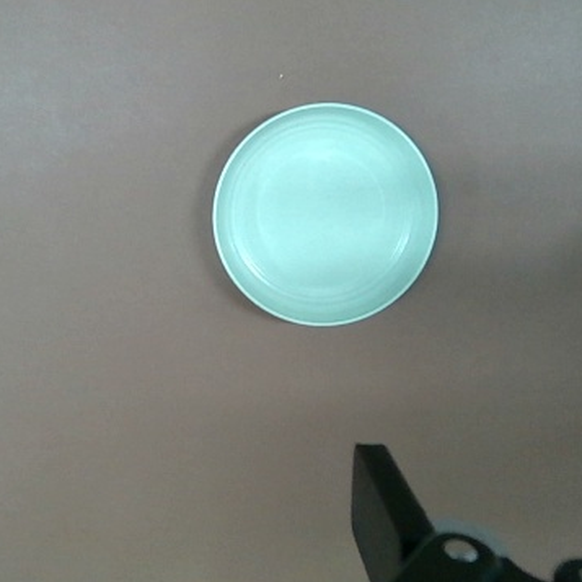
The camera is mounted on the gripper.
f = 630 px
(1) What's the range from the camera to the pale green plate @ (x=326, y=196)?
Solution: 536 millimeters
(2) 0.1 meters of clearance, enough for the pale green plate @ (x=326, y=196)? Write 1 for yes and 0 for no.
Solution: 0
